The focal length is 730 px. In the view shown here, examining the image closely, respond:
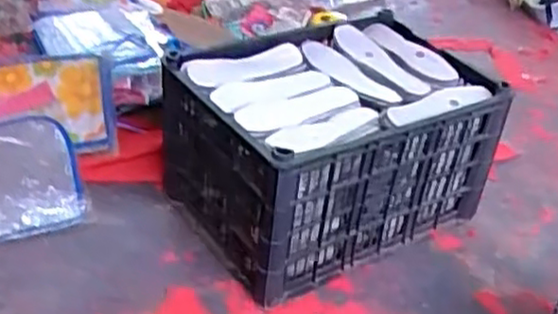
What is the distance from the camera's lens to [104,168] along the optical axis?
1.42 m

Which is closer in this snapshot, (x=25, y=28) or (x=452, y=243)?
(x=452, y=243)

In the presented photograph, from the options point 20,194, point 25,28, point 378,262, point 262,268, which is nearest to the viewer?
point 262,268

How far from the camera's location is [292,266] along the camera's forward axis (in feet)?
3.87

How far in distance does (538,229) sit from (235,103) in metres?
0.62

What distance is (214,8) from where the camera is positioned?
2120mm

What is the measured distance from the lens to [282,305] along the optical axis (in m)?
1.15

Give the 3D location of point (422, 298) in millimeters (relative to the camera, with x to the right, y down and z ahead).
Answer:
(238, 235, 1191)

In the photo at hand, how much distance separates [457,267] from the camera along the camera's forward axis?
4.051 feet

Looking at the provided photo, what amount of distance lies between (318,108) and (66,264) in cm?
51.7

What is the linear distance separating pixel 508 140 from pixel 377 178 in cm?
57.0

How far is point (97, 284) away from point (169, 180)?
247mm

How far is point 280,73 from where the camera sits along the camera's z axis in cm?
124.4

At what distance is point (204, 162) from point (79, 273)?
285mm

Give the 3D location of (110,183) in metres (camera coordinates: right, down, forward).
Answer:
(-0.327, 0.051, 1.445)

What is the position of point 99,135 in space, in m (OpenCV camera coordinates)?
(-0.351, -0.041, 1.466)

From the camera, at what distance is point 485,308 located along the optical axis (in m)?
1.17

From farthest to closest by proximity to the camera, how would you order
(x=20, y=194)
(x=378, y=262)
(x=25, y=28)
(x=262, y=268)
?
(x=25, y=28) → (x=20, y=194) → (x=378, y=262) → (x=262, y=268)

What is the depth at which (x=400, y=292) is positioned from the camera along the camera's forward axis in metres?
1.20

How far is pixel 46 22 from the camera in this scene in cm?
177.0

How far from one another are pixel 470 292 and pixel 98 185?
2.432 ft

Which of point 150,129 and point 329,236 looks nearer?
point 329,236
